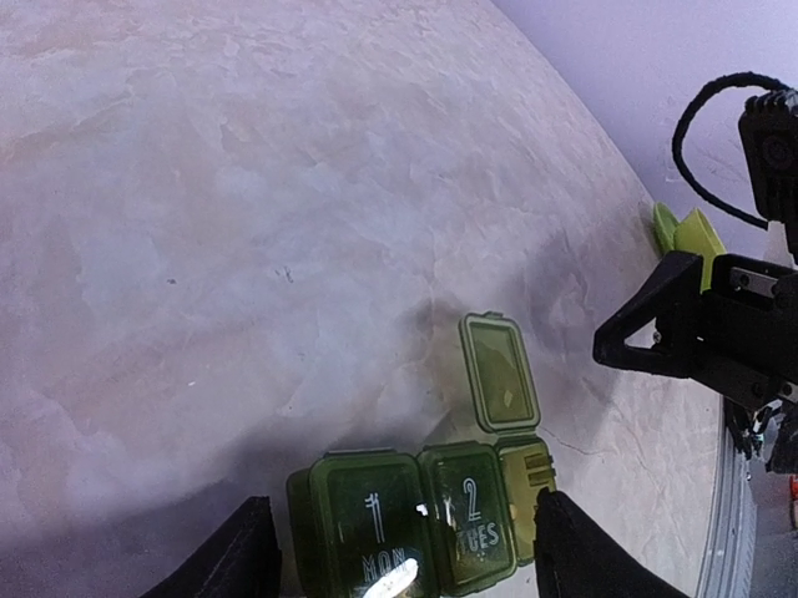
**For alignment with the green pill organizer near [433, 523], how should the TCP move sideways and vertically in the tool frame? In centimeters, please. Leave out the unit. Use signs: + is right and up.**
[0.7, -0.4]

